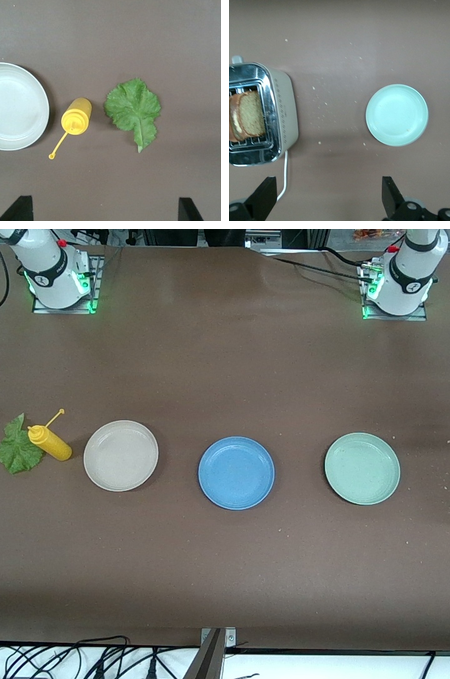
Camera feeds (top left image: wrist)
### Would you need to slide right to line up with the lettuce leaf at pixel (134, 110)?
Yes.

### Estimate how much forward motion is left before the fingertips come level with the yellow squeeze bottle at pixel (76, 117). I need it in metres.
0.272 m along the approach axis.

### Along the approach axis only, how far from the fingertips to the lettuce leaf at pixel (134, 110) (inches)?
15.3 in.

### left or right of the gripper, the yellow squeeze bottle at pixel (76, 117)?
Left, judging by the image.

